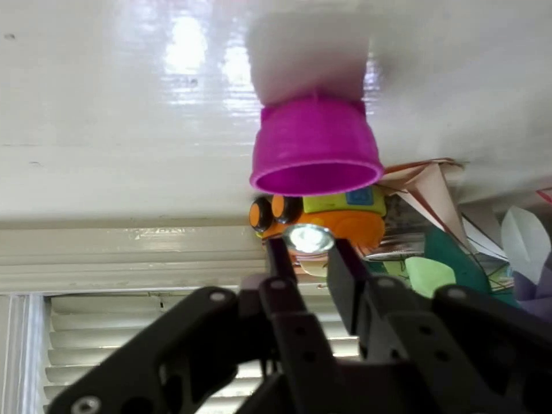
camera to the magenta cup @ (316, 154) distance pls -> 16.3 centimeters
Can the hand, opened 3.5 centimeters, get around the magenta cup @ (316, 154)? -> no
